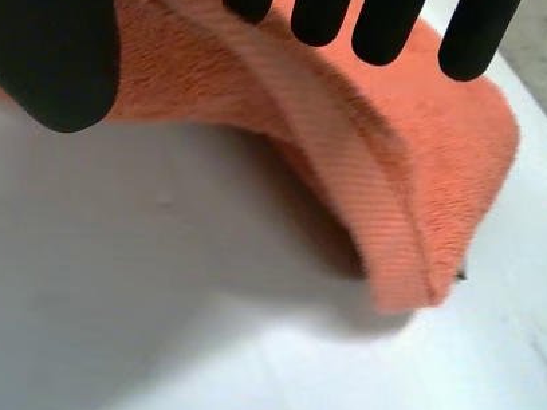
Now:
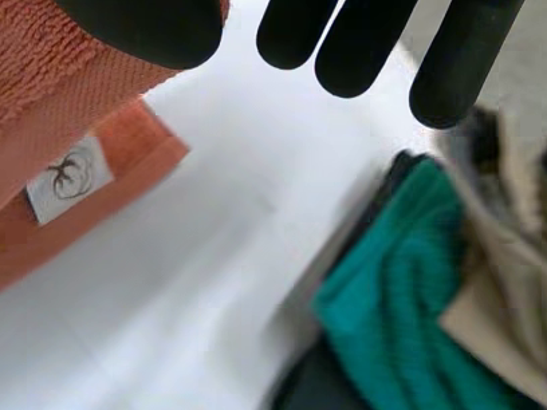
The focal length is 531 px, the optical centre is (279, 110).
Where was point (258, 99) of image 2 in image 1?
[500, 209]
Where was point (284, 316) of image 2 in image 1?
out of view
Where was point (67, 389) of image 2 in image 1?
out of view
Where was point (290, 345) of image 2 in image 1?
out of view
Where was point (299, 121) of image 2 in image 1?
[546, 251]
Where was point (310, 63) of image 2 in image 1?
[538, 188]
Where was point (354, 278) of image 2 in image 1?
out of view
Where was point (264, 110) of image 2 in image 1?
[509, 224]
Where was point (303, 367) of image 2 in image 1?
out of view
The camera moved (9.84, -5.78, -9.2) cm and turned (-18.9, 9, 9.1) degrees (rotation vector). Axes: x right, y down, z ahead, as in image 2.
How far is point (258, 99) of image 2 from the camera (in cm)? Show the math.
Same point in image 1: (500, 209)
Lens distortion: small
Corrected for the turn = (500, 209) rotated by (18.9, -9, -9.1) degrees = (406, 4)
Parallax in x = 406 - 258 = 148 px
Pixels from centre = 406 - 279 = 127 px
Depth = (focal length * move right - pixels from centre * move ahead) / parallax = (531 * 9.84 - 127 * (-9.2)) / 148 = (5225.04 - (-1168.4)) / 148 = 6393.44 / 148 = 43.2 cm
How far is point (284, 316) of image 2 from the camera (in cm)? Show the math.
Same point in image 1: out of view, so can't triangulate
Estimated depth ≈ 33.4 cm
